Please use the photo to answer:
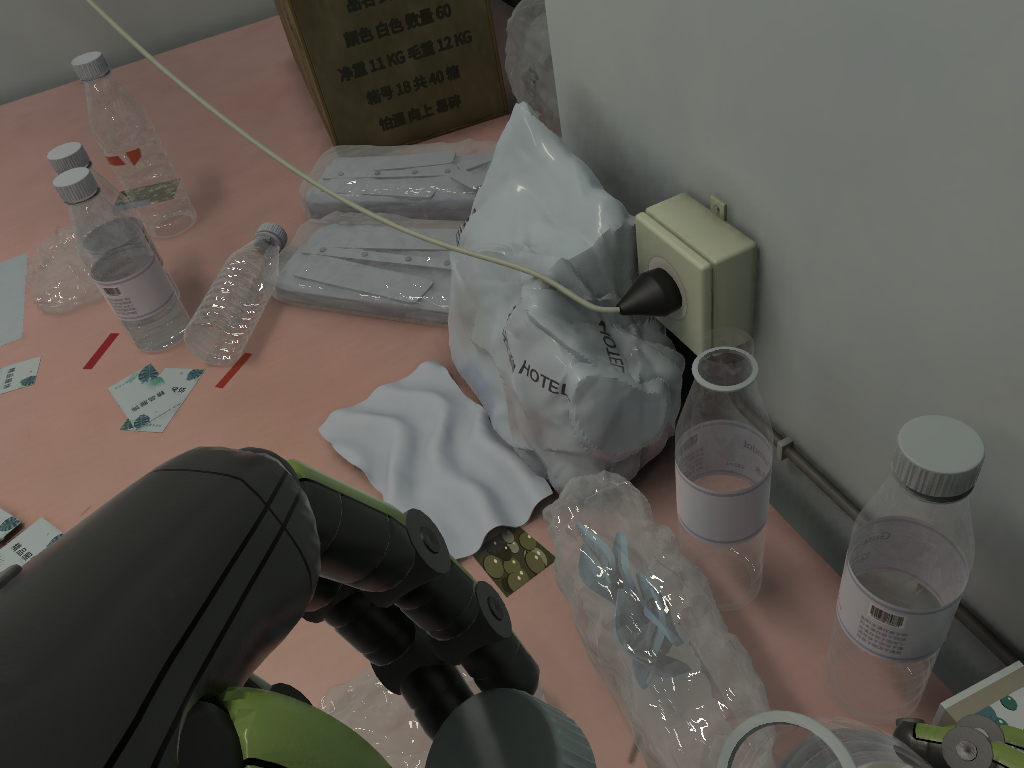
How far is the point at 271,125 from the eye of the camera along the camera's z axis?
1.291 m

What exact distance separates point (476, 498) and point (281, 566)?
551 millimetres

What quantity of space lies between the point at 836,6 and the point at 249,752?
16.84 inches

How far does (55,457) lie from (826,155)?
0.741m

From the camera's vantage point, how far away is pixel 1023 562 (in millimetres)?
445

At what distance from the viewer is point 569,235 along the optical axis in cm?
62.9

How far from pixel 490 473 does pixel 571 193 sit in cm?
24.0

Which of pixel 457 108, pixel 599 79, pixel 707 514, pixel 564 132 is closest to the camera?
pixel 707 514

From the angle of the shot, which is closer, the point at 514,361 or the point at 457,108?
the point at 514,361

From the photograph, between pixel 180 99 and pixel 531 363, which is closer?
pixel 531 363

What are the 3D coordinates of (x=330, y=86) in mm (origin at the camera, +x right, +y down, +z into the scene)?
(-237, -389, 1075)

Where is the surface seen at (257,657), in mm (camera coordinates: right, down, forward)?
(-34, 37, 111)

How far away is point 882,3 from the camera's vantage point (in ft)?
1.234

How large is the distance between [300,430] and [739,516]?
440mm

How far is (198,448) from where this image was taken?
13.5 centimetres

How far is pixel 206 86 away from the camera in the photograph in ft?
4.776

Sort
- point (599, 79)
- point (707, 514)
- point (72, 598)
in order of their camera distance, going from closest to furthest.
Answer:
1. point (72, 598)
2. point (707, 514)
3. point (599, 79)

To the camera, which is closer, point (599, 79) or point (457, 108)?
point (599, 79)

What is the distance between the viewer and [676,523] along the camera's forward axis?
0.635 metres

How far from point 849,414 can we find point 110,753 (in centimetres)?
52.6

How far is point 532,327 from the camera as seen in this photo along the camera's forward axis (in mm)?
596

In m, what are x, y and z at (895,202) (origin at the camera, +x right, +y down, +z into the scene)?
(0.196, -0.093, 0.420)

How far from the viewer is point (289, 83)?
140.3 cm
